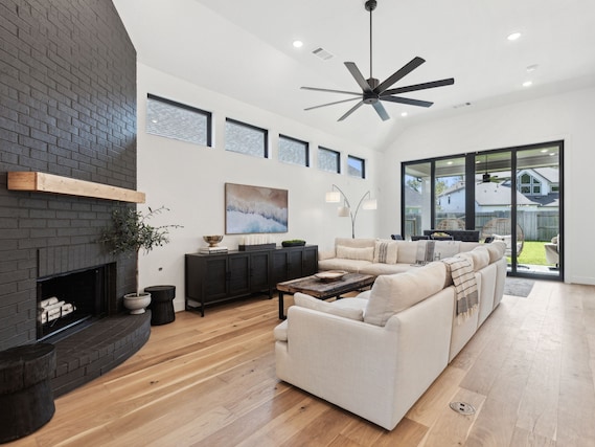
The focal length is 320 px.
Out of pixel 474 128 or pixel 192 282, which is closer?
pixel 192 282

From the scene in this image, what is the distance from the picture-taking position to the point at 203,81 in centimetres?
459

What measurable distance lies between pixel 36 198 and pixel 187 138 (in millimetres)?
2610

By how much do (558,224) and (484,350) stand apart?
519 centimetres

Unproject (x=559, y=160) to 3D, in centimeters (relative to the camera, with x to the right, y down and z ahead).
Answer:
(537, -128, 657)

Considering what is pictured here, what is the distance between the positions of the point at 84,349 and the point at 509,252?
7.98m

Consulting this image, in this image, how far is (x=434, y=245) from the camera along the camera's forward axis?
5.74m

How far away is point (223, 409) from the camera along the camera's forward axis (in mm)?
2069

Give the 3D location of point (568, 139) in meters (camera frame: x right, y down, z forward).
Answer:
(5.34, -1.65, 6.33)

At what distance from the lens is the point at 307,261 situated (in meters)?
5.77

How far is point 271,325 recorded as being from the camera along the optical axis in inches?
148

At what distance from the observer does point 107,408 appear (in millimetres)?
2081

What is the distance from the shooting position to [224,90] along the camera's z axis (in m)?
4.89

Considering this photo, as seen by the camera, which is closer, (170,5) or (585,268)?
(170,5)

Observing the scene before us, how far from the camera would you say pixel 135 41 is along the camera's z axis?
149 inches

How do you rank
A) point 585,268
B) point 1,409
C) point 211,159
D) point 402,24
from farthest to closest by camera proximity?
1. point 585,268
2. point 211,159
3. point 402,24
4. point 1,409

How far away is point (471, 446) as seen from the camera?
5.73 ft

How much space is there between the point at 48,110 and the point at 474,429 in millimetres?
3670

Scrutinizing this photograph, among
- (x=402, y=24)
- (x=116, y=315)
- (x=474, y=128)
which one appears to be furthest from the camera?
(x=474, y=128)

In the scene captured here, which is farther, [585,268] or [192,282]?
[585,268]

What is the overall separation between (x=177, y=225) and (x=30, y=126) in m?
2.26

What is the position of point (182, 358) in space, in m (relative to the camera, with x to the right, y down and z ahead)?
(-1.04, 1.21, 2.83)

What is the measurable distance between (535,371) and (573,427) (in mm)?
784
